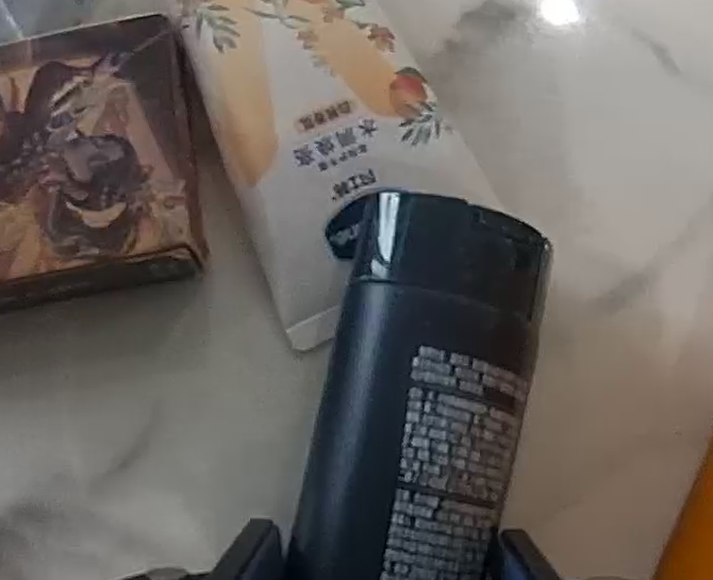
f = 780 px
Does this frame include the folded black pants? No
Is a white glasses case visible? No
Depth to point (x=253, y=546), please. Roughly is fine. 12 cm
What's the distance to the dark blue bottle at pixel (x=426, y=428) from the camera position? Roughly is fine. 12 cm
